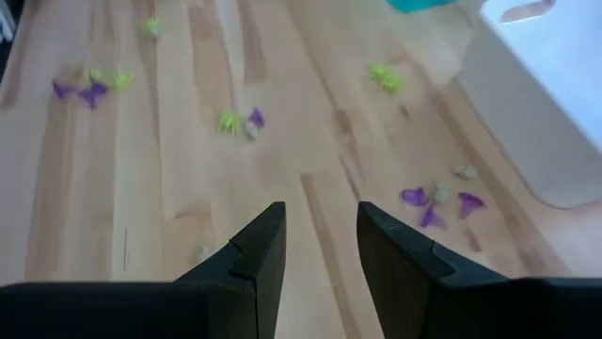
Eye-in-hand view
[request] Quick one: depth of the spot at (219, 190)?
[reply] Roughly 28.9 cm
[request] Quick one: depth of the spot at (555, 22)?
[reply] Roughly 31.8 cm
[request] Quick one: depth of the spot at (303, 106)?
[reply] Roughly 33.3 cm
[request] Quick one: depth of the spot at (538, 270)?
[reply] Roughly 24.5 cm
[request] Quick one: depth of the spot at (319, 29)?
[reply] Roughly 39.3 cm
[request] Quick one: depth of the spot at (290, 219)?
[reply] Roughly 27.3 cm
